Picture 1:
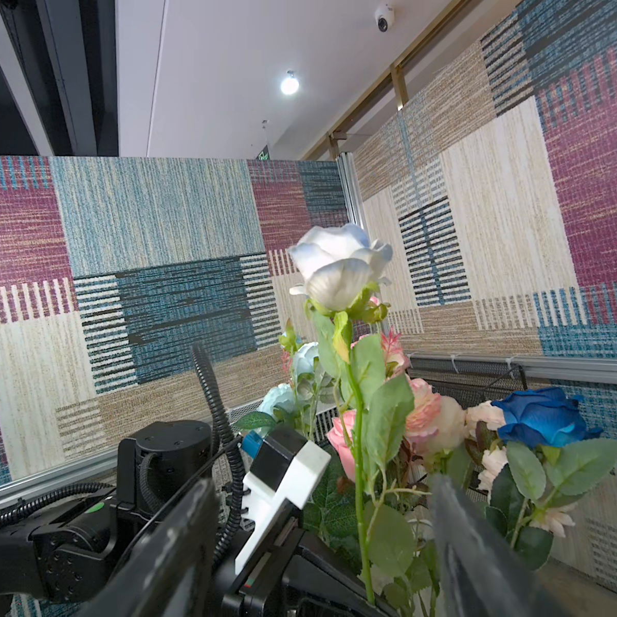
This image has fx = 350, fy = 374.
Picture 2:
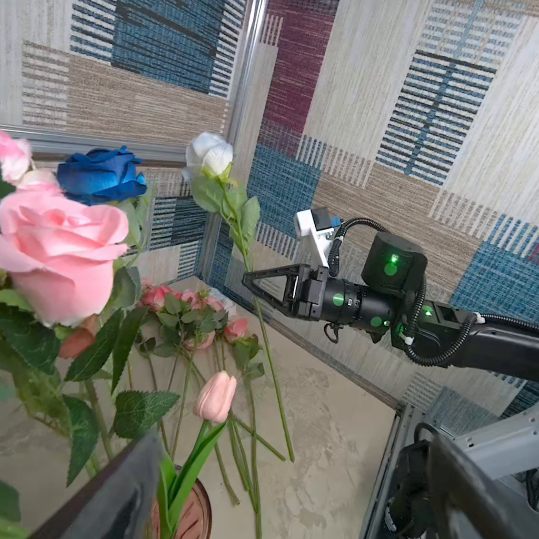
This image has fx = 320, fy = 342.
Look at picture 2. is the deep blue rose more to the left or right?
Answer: Left.
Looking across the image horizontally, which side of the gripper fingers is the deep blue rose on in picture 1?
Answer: Right.
